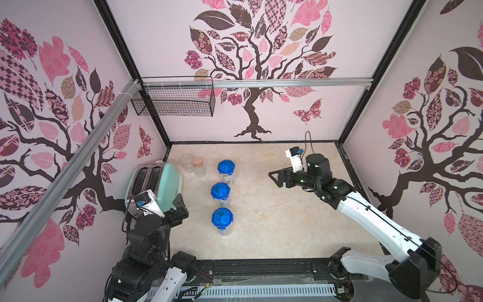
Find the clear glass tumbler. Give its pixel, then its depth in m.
(187, 160), 1.088 m
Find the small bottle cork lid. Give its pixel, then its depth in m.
(197, 162), 0.993 m
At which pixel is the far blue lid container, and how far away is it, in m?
(227, 168), 0.927 m
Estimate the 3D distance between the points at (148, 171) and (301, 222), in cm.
77.2
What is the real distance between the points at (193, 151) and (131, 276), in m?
0.870
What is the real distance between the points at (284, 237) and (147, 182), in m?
0.672
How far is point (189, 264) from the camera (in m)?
0.649
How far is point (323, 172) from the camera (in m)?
0.562
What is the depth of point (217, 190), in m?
0.848
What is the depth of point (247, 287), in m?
0.723
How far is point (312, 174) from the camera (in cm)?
59.3
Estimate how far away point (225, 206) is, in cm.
90.7
